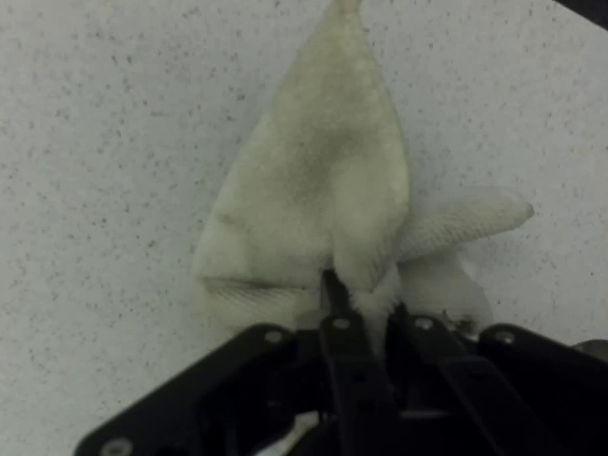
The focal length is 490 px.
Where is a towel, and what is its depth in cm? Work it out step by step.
Location: (312, 179)
Edges: (204, 295), (401, 132)
Span in the image = √((401 − 204)² + (295 − 132)²) = 256 px
Physical span ≈ 8.8 cm
Distance from the camera = focal length × physical span ÷ span in the image = 490 × 8.8 ÷ 256 = 16.8 cm
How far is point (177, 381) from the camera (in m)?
0.103
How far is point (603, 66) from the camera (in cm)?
24.8
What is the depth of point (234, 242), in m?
0.172
